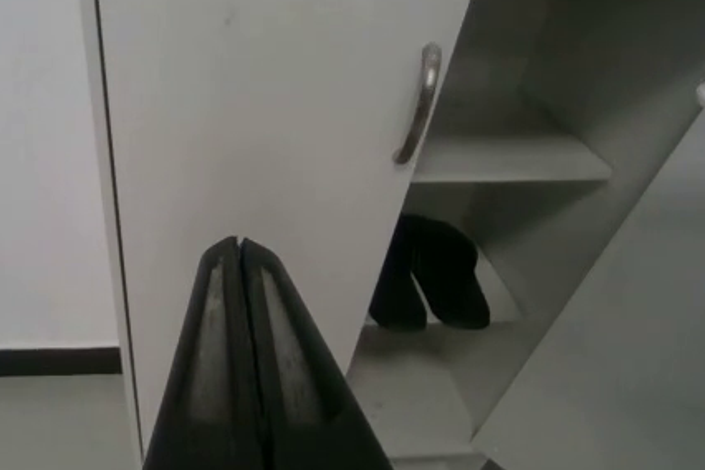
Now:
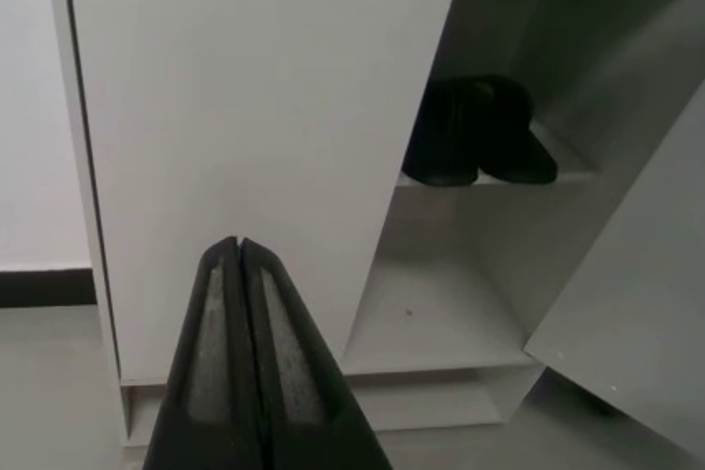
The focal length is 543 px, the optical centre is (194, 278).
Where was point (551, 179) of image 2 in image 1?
[485, 325]
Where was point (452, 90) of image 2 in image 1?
[416, 235]
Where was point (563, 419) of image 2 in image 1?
out of view
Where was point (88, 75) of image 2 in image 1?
[138, 295]
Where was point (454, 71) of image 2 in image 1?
[422, 208]
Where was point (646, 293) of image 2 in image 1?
[554, 417]
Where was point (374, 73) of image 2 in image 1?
[341, 289]
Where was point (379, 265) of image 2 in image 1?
[357, 358]
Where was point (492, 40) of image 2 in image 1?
[453, 187]
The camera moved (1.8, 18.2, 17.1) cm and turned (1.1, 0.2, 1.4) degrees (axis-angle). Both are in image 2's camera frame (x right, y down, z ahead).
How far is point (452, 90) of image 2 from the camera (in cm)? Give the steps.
Match in image 1: (416, 235)
Lens distortion: small
Without the rotation = (416, 235) rotated by (-1.1, -0.2, -1.4) degrees = (412, 240)
Disparity in y = 240 - 90 = 150 px
Pixels from centre = 240 - 278 = -38 px
Depth = (focal length × move down - pixels from centre × move ahead) / disparity = (543 × 18.2 - (-38) × 17.1) / 150 = (9882.6 - (-649.8)) / 150 = 10532.4 / 150 = 70.2 cm
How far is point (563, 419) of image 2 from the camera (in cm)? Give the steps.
Match in image 1: out of view, so can't triangulate
Estimated depth ≈ 85.0 cm
